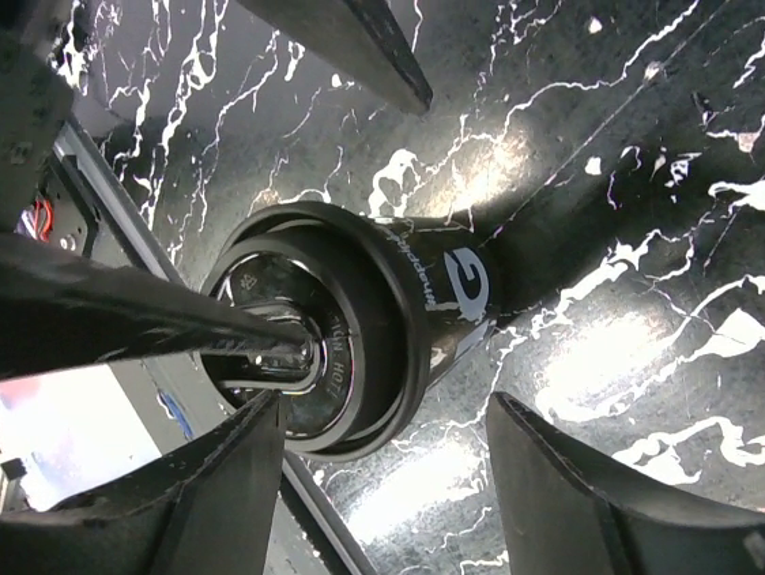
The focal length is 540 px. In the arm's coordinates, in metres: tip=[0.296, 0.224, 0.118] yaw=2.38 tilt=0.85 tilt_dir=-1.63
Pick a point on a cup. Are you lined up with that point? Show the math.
Cup: pixel (414, 293)
Where the gripper would land, going straight down: (415, 386)
Error right in the image ≈ -0.005 m
Error up in the image ≈ 0.027 m
Image right, in the arm's axes = (cos(yaw), sin(yaw)) = (cos(2.38), sin(2.38)) = (-0.724, 0.690)
Image up, in the arm's axes = (-sin(yaw), cos(yaw)) = (-0.690, -0.724)
Move = error right × image right + error up × image up = -0.005 × (-0.724, 0.690) + 0.027 × (-0.690, -0.724) = (-0.015, -0.023) m
New position = tip + move = (0.296, 0.224) + (-0.015, -0.023) = (0.281, 0.201) m
Distance to move = √((-0.015)² + (-0.023)²) = 0.027 m
Lined up (within 0.02 m)? 0.027 ≥ 0.02, so no
